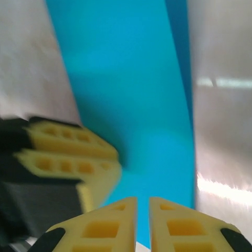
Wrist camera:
Q1. what in-plane offset gets the end effector aligned with the paper at (132, 94) in the wrist cam view
A1. Left 0.007 m, then up 0.032 m.

Q2. Give the along-axis distance from the fingertip plane to the paper at (132, 94).
A2. 0.068 m.

